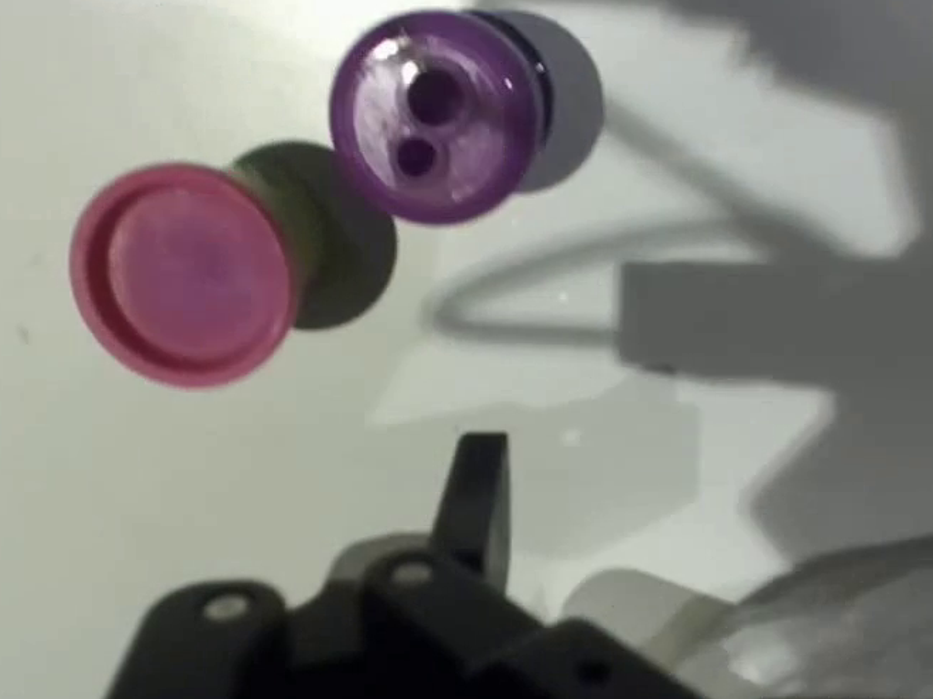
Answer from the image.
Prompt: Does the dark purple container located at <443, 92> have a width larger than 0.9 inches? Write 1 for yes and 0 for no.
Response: 1

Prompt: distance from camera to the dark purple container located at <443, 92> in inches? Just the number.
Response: 9

